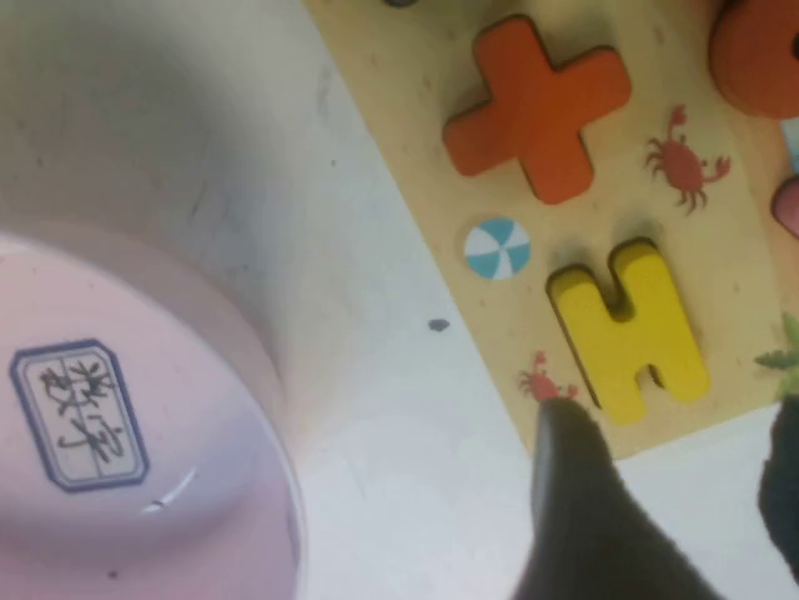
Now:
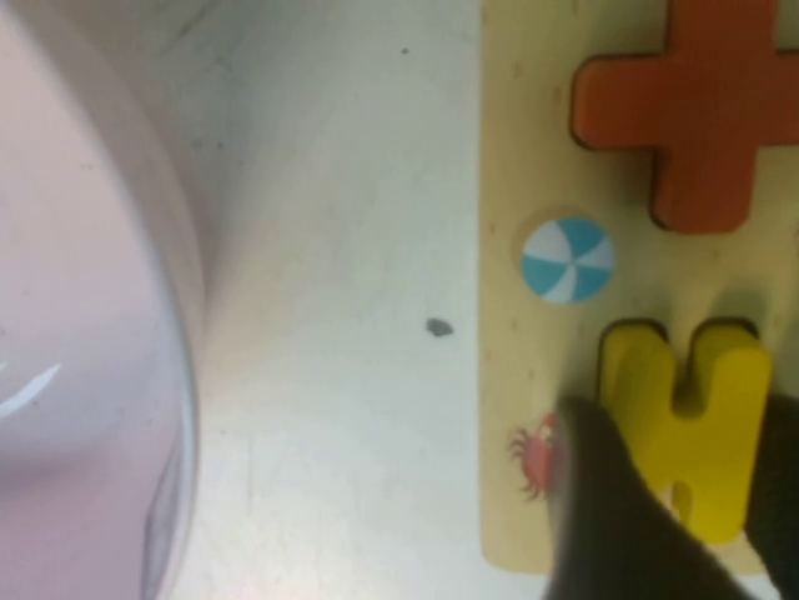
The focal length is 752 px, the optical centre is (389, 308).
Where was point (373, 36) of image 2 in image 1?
[310, 160]
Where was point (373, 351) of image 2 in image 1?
[401, 359]
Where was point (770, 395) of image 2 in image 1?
[677, 282]
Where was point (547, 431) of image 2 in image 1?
[541, 367]
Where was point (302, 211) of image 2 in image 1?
[314, 286]
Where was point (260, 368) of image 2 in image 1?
[331, 400]
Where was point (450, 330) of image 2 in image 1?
[446, 324]
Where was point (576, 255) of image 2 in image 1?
[501, 243]
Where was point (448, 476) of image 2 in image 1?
[491, 425]
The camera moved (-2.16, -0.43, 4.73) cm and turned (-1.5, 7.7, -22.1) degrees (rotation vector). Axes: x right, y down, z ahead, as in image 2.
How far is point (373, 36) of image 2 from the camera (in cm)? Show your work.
Same point in image 1: (310, 160)
Lens distortion: small
Corrected for the turn = (310, 160) rotated by (1.5, -7.7, 22.1) degrees = (275, 98)
Shift in x = 275 - 373 = -98 px
Pixels from centre = 275 - 389 = -114 px
Depth = (focal length · move right - pixels from centre · move ahead) / shift = (752 · (-2.16) - (-114) · 4.73) / (-98) = (-1624.32 - (-539.22)) / (-98) = -1085.1 / (-98) = 11.1 cm
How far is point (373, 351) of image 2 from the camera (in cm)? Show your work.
Same point in image 1: (401, 359)
Lens distortion: small
Corrected for the turn = (401, 359) rotated by (1.5, -7.7, 22.1) degrees = (286, 321)
Shift in x = 286 - 373 = -87 px
Pixels from centre = 286 - 389 = -103 px
Depth = (focal length · move right - pixels from centre · move ahead) / shift = (752 · (-2.16) - (-103) · 4.73) / (-87) = (-1624.32 - (-487.19)) / (-87) = -1137.13 / (-87) = 13.1 cm
